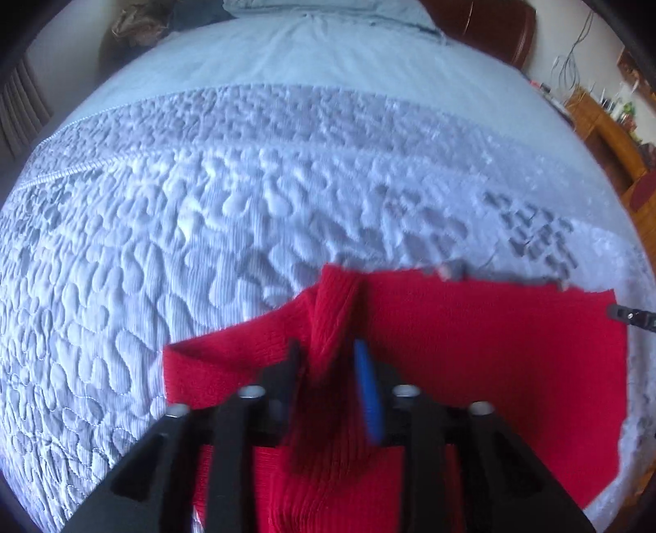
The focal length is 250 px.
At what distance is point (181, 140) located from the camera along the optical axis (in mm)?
194

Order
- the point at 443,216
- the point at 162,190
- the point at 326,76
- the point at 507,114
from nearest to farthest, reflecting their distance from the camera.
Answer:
the point at 162,190 < the point at 443,216 < the point at 326,76 < the point at 507,114

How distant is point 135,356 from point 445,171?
31.1 cm

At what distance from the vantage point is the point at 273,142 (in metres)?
0.20

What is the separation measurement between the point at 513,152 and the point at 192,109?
18.29 inches

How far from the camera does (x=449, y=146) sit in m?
0.25

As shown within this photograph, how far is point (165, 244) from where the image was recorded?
147 millimetres

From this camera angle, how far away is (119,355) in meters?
0.11

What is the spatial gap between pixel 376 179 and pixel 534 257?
0.624 ft

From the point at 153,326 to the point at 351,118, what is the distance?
10.84 inches

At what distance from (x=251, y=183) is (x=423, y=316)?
0.16 metres

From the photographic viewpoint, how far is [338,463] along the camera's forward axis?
9.9 cm

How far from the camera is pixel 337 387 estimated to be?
0.11m

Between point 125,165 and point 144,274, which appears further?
point 125,165

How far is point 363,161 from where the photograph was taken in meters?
0.21

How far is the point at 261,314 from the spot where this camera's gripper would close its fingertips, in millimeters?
42

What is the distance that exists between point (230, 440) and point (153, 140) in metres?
0.28

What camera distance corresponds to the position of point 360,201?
0.19 metres

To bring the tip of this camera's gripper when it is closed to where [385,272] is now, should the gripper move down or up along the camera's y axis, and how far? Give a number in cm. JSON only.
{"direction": "up", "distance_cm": 3.9}

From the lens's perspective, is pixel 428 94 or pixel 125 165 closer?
pixel 125 165

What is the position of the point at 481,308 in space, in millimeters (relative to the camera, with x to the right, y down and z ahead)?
(107, 20, 151)

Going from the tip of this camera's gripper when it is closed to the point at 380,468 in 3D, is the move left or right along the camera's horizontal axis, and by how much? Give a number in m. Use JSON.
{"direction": "right", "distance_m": 0.027}

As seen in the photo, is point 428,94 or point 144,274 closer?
point 144,274

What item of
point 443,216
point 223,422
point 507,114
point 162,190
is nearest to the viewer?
point 223,422

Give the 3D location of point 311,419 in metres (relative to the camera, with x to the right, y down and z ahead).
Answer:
(-0.008, 0.065, 0.105)

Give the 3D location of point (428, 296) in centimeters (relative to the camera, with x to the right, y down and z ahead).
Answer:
(6.4, 1.1, 15.0)

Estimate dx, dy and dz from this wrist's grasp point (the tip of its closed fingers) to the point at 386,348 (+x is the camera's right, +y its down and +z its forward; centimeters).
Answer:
(3.3, 0.4, 0.3)
